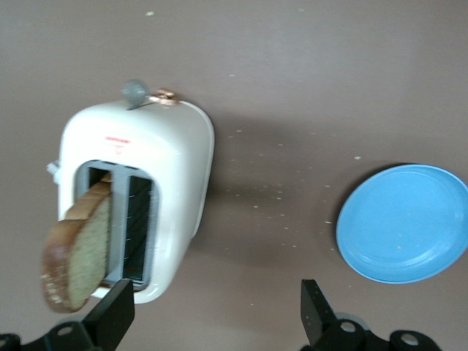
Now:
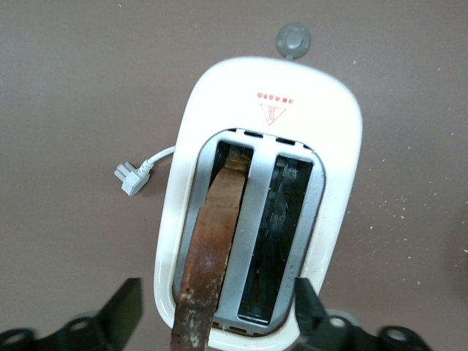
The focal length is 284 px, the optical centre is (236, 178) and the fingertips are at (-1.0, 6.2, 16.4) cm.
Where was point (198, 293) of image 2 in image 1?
[52, 274]
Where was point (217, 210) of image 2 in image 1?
[65, 224]
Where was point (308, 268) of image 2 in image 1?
[159, 248]
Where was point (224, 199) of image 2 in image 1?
[77, 213]
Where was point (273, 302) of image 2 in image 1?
[144, 269]
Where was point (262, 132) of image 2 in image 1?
[114, 162]
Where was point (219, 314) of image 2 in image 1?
[108, 279]
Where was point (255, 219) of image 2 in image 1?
[122, 217]
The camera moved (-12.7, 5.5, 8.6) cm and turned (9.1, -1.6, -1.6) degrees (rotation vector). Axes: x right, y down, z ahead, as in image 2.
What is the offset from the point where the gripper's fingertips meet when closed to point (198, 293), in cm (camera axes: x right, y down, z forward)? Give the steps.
In image 1: (52, 274)
Lens distortion: small
Corrected for the turn = (52, 274) rotated by (-9.1, 1.6, 1.6) degrees = (48, 320)
Shift in x = 48 − 198 = -150 px
Pixels from centre = 48 − 236 = -188 px
Depth = (focal length × move right − pixels from centre × move ahead) / shift = (284 × (-12.7) − (-188) × 8.6) / (-150) = (-3606.8 − (-1616.8)) / (-150) = -1990 / (-150) = 13.3 cm
Right of the camera = (x − centre x) × depth / focal length = (198 − 236) × 13.3 / 284 = -1.8 cm
Down from the camera = (y − centre y) × depth / focal length = (293 − 178) × 13.3 / 284 = 5.4 cm
Offset = (right, down, depth) − fingertips = (-1.8, 5.4, 13.3) − (-1.0, 6.2, 16.4) = (-0.8, -0.8, -3.1) cm
If I closed now, would that point be between the fingertips? maybe
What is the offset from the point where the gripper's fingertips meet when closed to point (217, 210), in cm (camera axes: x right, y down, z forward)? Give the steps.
In image 1: (65, 224)
Lens distortion: small
Corrected for the turn = (65, 224) rotated by (-9.1, 1.6, 1.6) degrees = (68, 266)
Shift in x = 68 − 217 = -149 px
Pixels from centre = 68 − 236 = -168 px
Depth = (focal length × move right − pixels from centre × move ahead) / shift = (284 × (-12.7) − (-168) × 8.6) / (-149) = (-3606.8 − (-1444.8)) / (-149) = -2162 / (-149) = 14.5 cm
Right of the camera = (x − centre x) × depth / focal length = (217 − 236) × 14.5 / 284 = -1.0 cm
Down from the camera = (y − centre y) × depth / focal length = (210 − 178) × 14.5 / 284 = 1.6 cm
Offset = (right, down, depth) − fingertips = (-1.0, 1.6, 14.5) − (-1.0, 6.2, 16.4) = (0.0, -4.6, -1.9) cm
If I closed now, would that point be between the fingertips? no
